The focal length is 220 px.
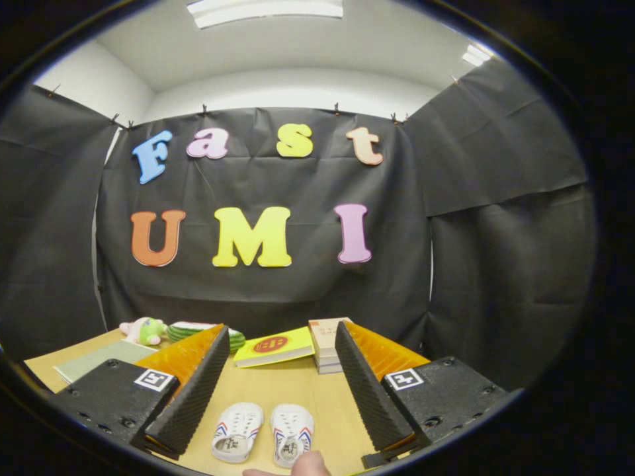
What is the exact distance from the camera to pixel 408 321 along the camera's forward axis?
3.294 ft

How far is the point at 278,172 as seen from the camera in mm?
1100

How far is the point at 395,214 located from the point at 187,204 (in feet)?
3.67

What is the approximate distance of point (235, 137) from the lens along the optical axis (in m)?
1.13

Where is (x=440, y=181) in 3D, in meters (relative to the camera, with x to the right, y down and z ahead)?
(0.713, -0.369, 1.062)

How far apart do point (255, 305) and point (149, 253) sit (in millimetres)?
684

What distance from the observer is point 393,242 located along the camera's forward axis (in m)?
1.07

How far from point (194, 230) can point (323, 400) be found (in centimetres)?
102.1

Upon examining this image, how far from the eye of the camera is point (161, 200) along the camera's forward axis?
3.270 feet

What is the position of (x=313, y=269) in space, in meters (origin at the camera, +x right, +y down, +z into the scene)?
(-0.018, 0.166, 0.992)

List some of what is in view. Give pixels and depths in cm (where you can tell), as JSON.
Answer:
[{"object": "yellow book", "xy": [272, 346], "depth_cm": 62.6}, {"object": "green sheet", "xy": [102, 357]}, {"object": "wooden table", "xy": [278, 387], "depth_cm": 45.7}, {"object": "small plush toy", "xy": [143, 330], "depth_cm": 55.9}]

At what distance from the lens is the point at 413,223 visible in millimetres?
1104

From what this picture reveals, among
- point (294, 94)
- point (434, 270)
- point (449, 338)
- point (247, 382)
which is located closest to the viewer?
point (247, 382)

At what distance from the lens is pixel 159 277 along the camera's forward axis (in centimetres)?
90.5

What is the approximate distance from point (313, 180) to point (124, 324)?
4.147 ft

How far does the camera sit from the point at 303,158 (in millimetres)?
1137

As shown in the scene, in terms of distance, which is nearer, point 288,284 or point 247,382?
point 247,382

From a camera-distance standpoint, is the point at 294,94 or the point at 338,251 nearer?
the point at 338,251
